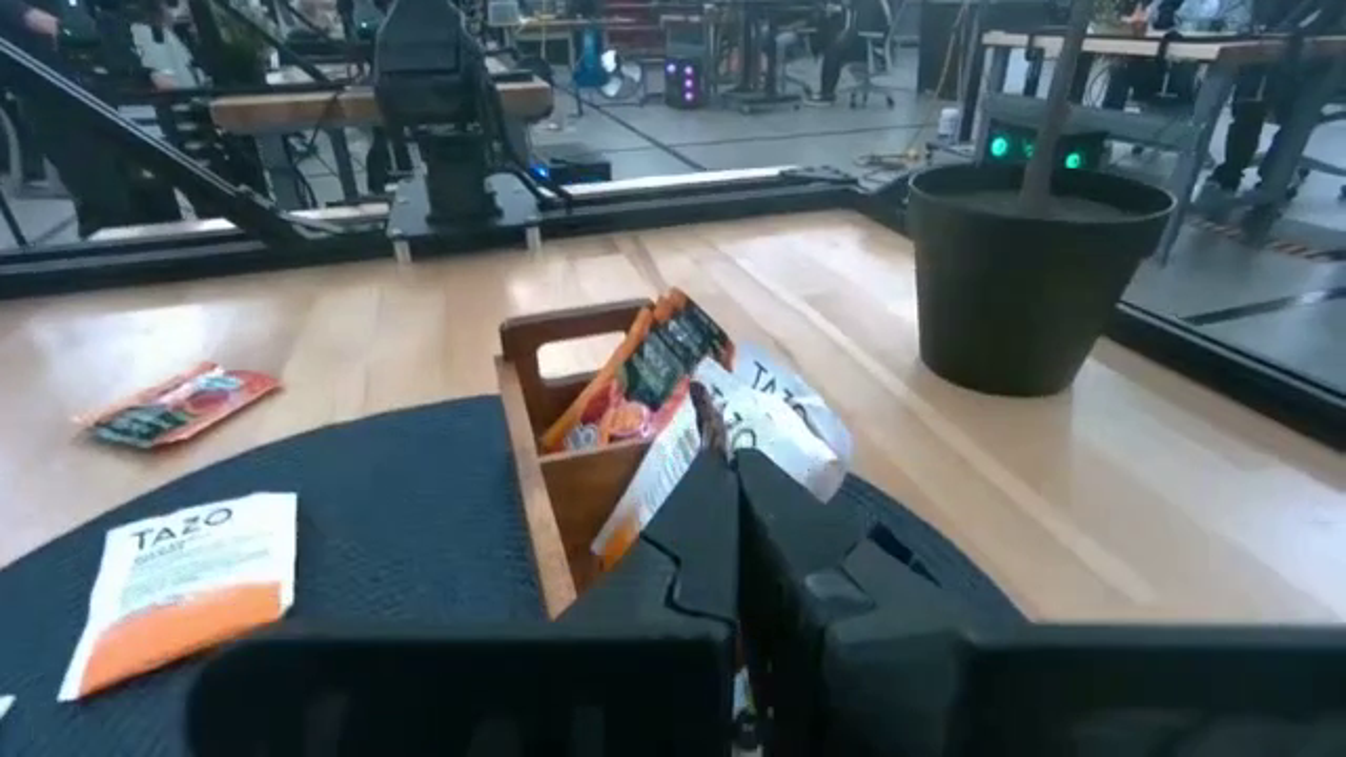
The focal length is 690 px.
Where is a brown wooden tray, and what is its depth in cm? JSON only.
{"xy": [573, 482], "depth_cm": 23.3}
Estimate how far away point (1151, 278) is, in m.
2.680
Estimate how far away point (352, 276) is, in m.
0.531
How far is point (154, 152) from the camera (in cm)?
49.2
